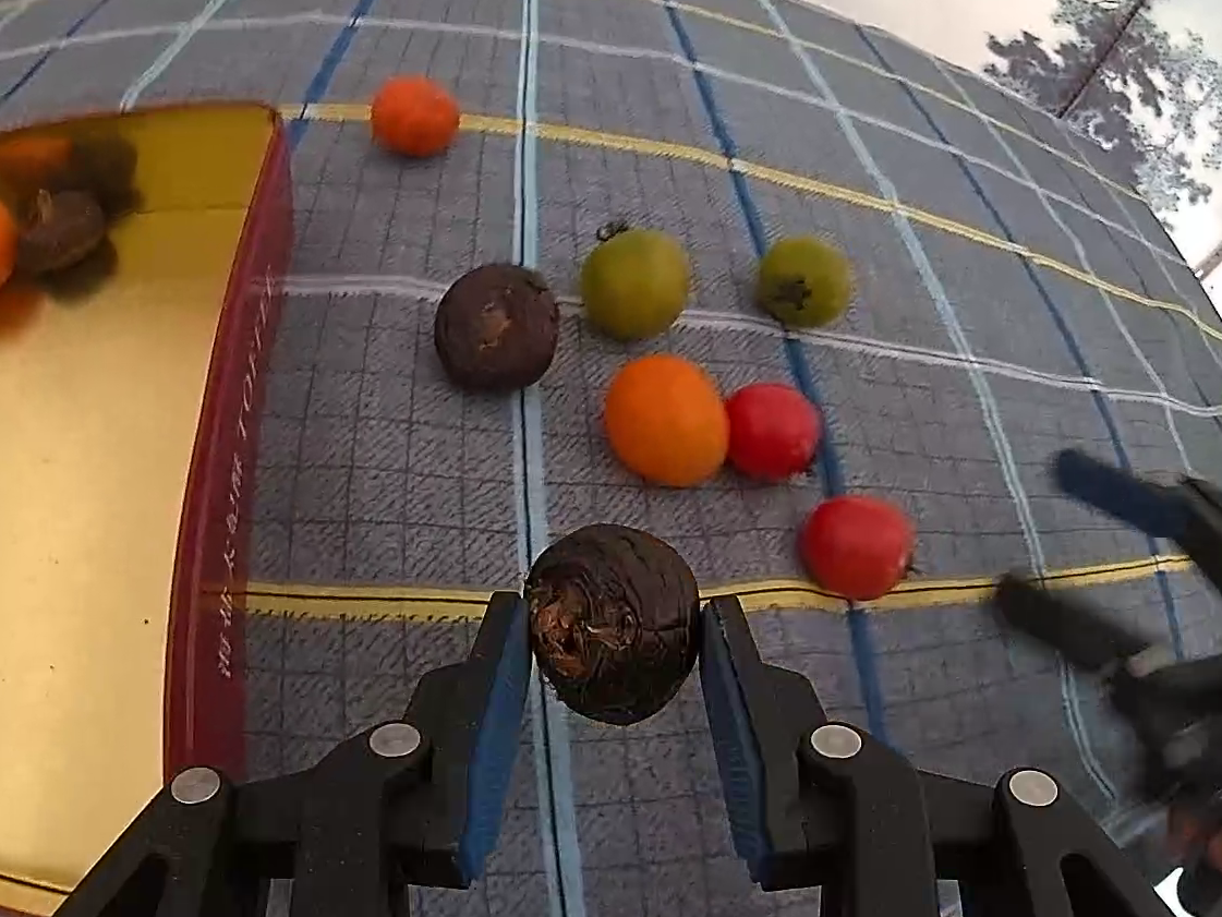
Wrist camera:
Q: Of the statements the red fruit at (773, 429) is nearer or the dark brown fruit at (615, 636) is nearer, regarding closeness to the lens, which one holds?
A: the dark brown fruit is nearer
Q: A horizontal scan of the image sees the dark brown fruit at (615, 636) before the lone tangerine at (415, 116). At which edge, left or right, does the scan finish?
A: left
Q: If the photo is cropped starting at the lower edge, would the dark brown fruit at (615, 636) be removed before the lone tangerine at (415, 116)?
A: yes
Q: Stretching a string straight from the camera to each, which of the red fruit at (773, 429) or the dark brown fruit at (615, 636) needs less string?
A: the dark brown fruit
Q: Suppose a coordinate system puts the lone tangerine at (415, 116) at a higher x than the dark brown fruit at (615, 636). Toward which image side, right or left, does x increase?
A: left
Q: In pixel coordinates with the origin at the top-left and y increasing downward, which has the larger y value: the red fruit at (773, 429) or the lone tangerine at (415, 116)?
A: the red fruit
